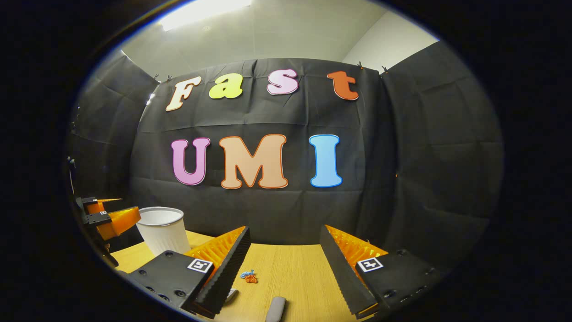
[request] Need depth of point (393, 190) from the camera. Tell me briefly.
[reply] Approximately 26.8 inches.
[request] Which is closer: the bin at pixel (163, 228), point (298, 208)? Tell me briefly.
[reply] Should be the bin at pixel (163, 228).
[request] How far is the bin at pixel (163, 228) away from point (265, 103)? Tell me briefly.
[reply] approx 30.5 inches
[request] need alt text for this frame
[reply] Gripper fingers above a wooden table, facing a black cloth with colorful letters reading Fast UMI.
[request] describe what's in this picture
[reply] A fisheye view shows black and orange gripper fingers over a wooden table with a white container and a few small items, in front of a black backdrop with colorful letters spelling Fast UMI.
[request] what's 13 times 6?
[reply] It's 78
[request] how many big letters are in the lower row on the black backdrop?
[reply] There are three letters in the lower row.
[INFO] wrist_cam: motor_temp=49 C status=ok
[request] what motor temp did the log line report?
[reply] The log reported a motor temp of 49 C.
